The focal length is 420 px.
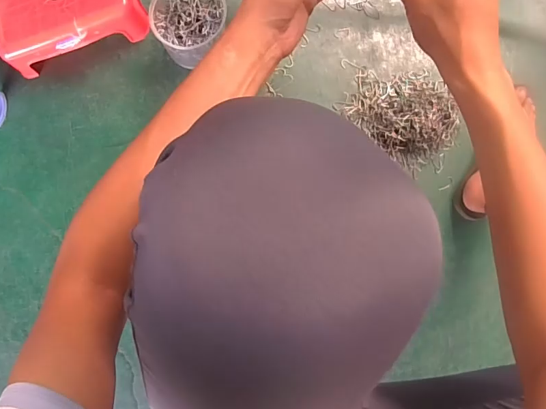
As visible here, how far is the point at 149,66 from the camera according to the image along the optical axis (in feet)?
2.063

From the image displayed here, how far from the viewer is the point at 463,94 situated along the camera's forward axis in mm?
270

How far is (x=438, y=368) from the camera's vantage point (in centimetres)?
74.2

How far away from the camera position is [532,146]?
0.835ft

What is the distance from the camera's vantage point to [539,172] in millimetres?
252

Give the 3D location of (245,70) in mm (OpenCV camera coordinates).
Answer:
(-23, -109, 331)

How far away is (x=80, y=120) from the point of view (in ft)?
2.043

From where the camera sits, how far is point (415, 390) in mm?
431

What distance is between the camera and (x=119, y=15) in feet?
1.748

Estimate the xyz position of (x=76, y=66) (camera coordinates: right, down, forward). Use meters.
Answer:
(-0.332, -0.220, 0.619)

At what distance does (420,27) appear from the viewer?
0.891 ft

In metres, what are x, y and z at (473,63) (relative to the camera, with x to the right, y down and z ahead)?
(0.140, -0.094, 0.257)
